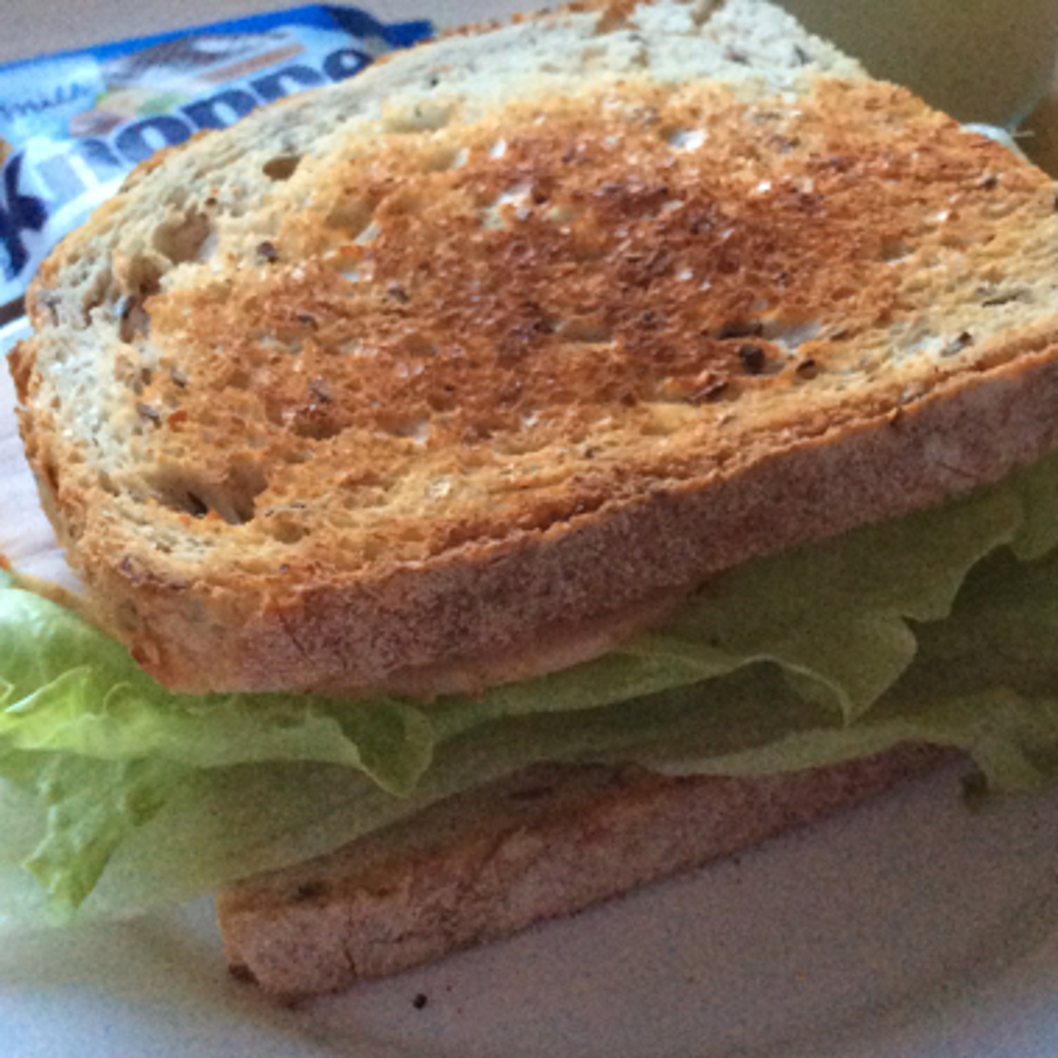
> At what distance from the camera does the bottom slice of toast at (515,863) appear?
The camera is 26.6 cm from the bottom slice of toast at (515,863).
